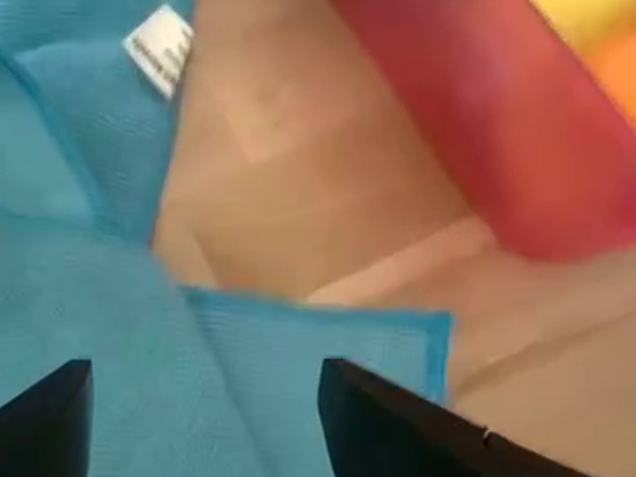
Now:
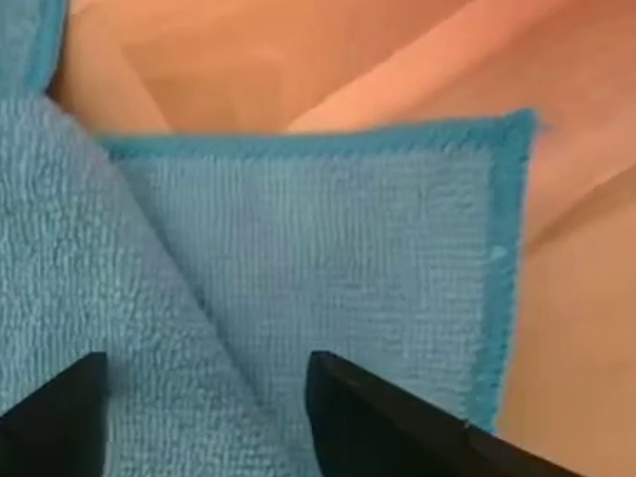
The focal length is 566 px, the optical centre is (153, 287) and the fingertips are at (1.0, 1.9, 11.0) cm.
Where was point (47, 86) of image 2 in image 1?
[148, 244]
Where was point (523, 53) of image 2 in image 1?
[442, 279]
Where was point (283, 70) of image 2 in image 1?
[297, 263]
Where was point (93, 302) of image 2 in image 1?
[166, 393]
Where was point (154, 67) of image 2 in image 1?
[213, 246]
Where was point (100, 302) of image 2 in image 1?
[171, 394]
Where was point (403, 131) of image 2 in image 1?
[375, 313]
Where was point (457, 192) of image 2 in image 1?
[407, 355]
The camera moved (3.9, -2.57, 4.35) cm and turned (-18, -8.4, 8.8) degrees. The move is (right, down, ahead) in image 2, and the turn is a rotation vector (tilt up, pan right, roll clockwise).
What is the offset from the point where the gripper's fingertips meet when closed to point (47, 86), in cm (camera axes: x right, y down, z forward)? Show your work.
Match in image 1: (148, 244)
Lens distortion: small
Corrected for the turn = (148, 244) rotated by (18, 8.4, -8.8) degrees = (213, 48)
Parallax in x = 213 - 47 = 166 px
Pixels from centre = 213 - 153 = 60 px
Depth = (focal length * move right - pixels from centre * move ahead) / parallax = (566 * 3.9 - 60 * 4.35) / 166 = (2207.4 - 261) / 166 = 1946.4 / 166 = 11.7 cm
Right of the camera = (x - centre x) * depth / focal length = (47 - 153) * 11.7 / 566 = -2.2 cm
Down from the camera = (y - centre y) * depth / focal length = (86 - 287) * 11.7 / 566 = -4.2 cm
From the fingertips = (right, down, depth) - fingertips = (-2.2, -4.2, 11.7) - (1.0, 1.9, 11.0) = (-3.2, -6.1, 0.7) cm
Between the fingers? no
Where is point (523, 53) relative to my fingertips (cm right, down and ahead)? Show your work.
Match in image 1: (442, 279)
Lens distortion: small
Corrected for the turn = (442, 279) rotated by (18, 8.4, -8.8) degrees = (563, 24)
Parallax in x = 563 - 523 = 40 px
Pixels from centre = 563 - 153 = 410 px
Depth = (focal length * move right - pixels from centre * move ahead) / parallax = (566 * 3.9 - 410 * 4.35) / 40 = (2207.4 - 1783.5) / 40 = 423.9 / 40 = 10.6 cm
Right of the camera: about 7.1 cm
Down from the camera: about -4.5 cm
From the fingertips = (right, down, depth) - fingertips = (7.1, -4.5, 10.6) - (1.0, 1.9, 11.0) = (6.1, -6.4, -0.4) cm
Between the fingers? no
